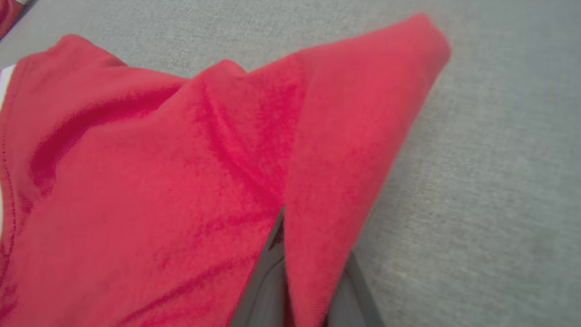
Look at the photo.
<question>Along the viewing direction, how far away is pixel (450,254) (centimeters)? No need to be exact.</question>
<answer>Roughly 8 centimeters.</answer>
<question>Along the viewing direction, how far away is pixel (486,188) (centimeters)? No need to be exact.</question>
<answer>Roughly 8 centimeters.</answer>
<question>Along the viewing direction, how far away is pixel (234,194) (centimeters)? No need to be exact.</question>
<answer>Roughly 10 centimeters.</answer>
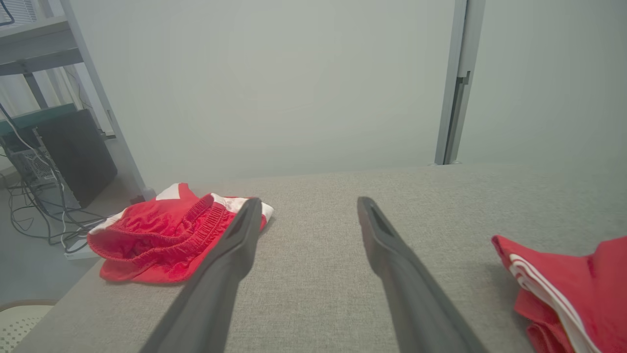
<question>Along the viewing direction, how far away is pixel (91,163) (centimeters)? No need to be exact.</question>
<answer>Roughly 145 centimeters.</answer>
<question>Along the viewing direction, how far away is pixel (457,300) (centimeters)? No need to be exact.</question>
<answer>Roughly 20 centimeters.</answer>
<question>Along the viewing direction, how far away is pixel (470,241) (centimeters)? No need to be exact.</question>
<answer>Roughly 26 centimeters.</answer>
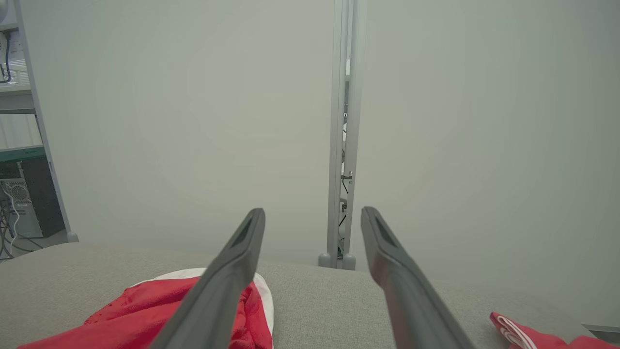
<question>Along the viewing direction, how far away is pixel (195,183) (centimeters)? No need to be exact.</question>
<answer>Roughly 76 centimeters.</answer>
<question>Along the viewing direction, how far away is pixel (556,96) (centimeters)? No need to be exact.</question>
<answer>Roughly 56 centimeters.</answer>
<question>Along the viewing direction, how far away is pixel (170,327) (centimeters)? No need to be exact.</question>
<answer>Roughly 6 centimeters.</answer>
